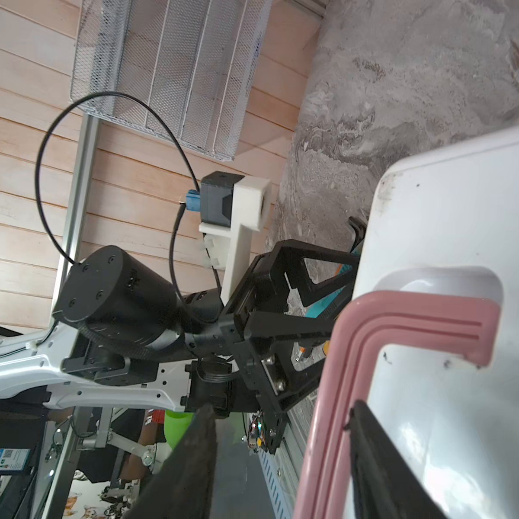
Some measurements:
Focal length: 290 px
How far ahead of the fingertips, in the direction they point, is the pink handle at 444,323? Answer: About 1.8 centimetres along the axis.
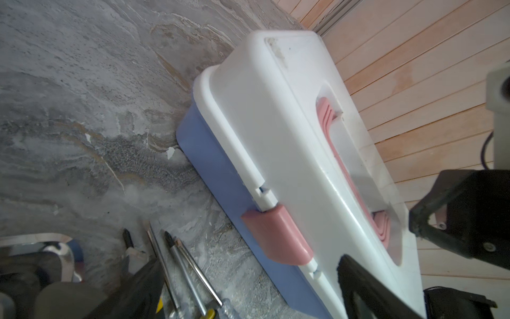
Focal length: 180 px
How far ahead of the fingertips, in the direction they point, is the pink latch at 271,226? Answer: About 4.4 centimetres along the axis.
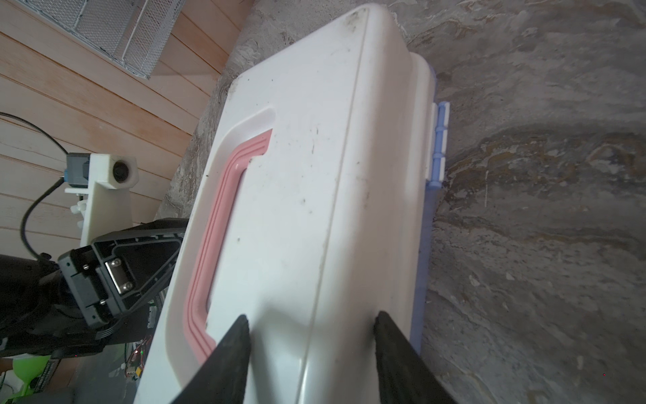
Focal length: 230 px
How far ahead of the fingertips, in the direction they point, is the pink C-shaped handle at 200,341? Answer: About 1.8 centimetres along the axis.
